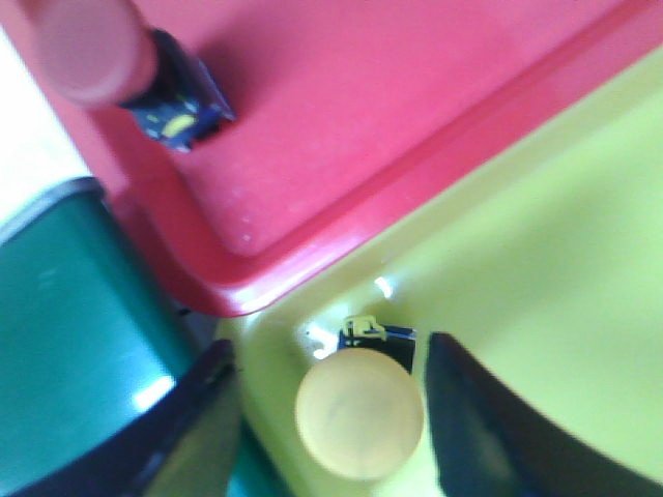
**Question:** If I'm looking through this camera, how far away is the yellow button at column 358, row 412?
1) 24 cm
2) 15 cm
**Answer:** 2

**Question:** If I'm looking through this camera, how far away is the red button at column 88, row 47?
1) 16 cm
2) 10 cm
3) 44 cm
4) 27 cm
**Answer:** 1

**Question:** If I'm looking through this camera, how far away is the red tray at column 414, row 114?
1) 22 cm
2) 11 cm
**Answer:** 1

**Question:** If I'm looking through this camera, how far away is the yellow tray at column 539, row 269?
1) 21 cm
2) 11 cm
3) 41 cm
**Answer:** 1

